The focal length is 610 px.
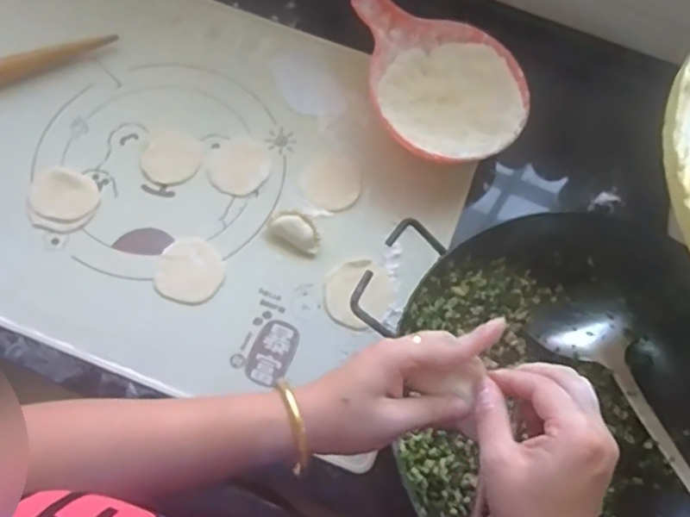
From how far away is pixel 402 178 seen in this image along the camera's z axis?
65.0 centimetres

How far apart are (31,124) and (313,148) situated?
0.301 m

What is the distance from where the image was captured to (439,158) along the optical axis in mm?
608

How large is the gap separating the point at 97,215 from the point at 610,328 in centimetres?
50.1

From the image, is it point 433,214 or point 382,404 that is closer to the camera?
point 382,404

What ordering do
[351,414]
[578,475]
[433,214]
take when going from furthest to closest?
[433,214]
[351,414]
[578,475]

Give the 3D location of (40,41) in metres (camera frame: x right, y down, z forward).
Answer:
(-0.351, -0.250, 0.707)

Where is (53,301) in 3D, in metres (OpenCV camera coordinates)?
(-0.280, 0.041, 0.589)

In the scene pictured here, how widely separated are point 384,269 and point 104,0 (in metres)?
0.459

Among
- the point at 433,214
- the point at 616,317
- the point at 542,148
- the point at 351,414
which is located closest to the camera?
the point at 351,414

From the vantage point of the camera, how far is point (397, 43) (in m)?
0.661

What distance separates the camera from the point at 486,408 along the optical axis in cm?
35.3

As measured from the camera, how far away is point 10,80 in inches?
26.29

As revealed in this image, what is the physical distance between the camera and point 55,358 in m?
0.571

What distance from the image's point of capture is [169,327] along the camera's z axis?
1.906 ft

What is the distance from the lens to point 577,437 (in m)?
0.311

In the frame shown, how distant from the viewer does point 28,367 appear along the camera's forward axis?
0.568 m

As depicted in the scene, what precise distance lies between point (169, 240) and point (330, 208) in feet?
0.543

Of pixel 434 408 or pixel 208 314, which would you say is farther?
pixel 208 314

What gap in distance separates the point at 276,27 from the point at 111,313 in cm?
38.5

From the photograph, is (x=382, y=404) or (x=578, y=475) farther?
(x=382, y=404)

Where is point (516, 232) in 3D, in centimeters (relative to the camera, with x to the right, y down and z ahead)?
(15.2, -2.3, 54.2)

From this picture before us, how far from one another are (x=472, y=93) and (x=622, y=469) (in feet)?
1.328
